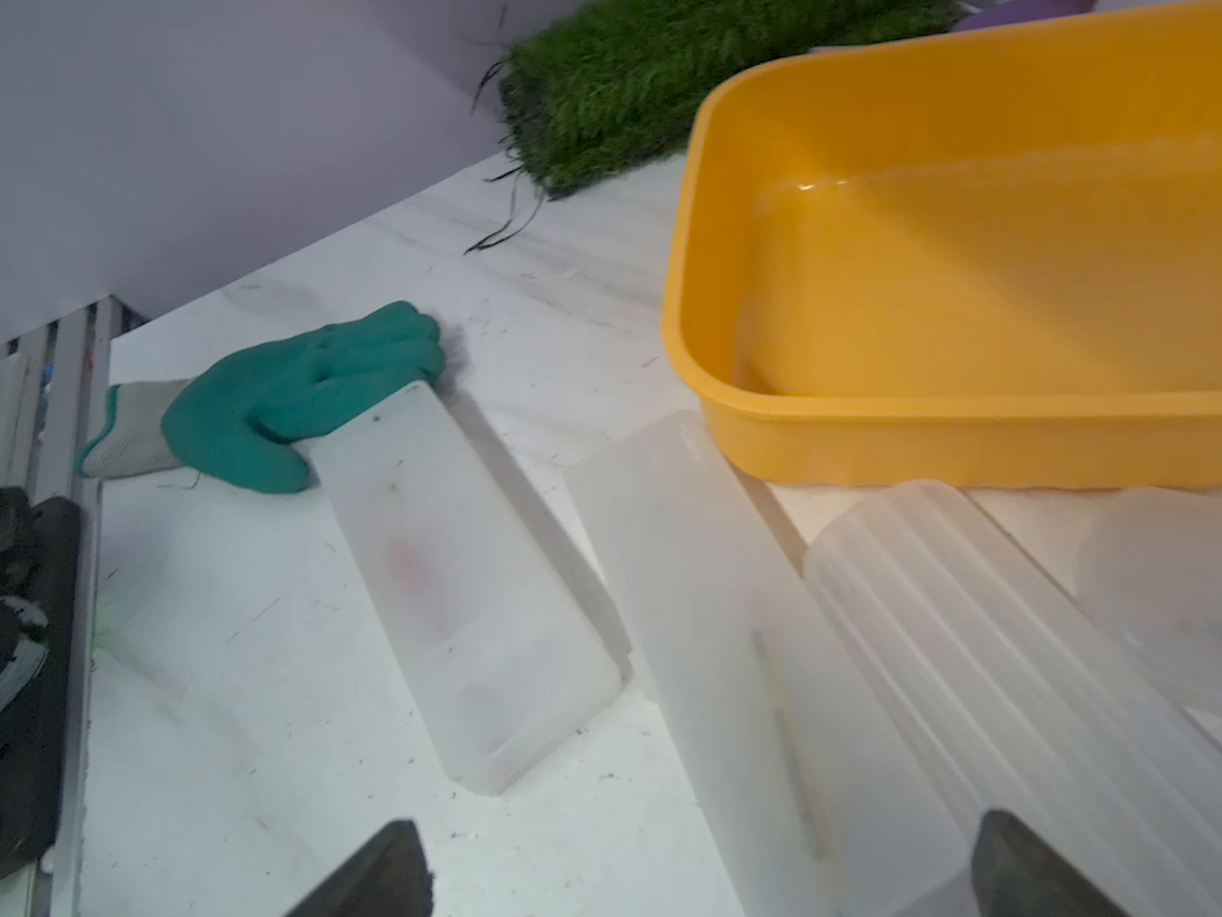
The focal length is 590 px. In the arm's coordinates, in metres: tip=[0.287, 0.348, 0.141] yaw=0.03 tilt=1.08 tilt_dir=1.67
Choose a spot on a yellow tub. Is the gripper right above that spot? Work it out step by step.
Yellow tub: at (1157, 246)
Spot straight below the gripper: (739, 907)
Gap right in the image ≈ 0.237 m
Gap up in the image ≈ 0.280 m
Image right, in the arm's axes = (cos(yaw), sin(yaw)) = (cos(0.03), sin(0.03)) = (1.000, 0.030)
Image up, in the arm's axes = (-sin(yaw), cos(yaw)) = (-0.030, 1.000)
Move = gap right · image right + gap up · image up = 0.237 · (1.000, 0.030) + 0.280 · (-0.030, 1.000) = (0.229, 0.287) m
New position = tip + move = (0.287, 0.348) + (0.229, 0.287) = (0.516, 0.635) m
Distance to move = √(0.229² + 0.287²) = 0.367 m
Lined up (within 0.02 m)? 0.367 ≥ 0.02, so no
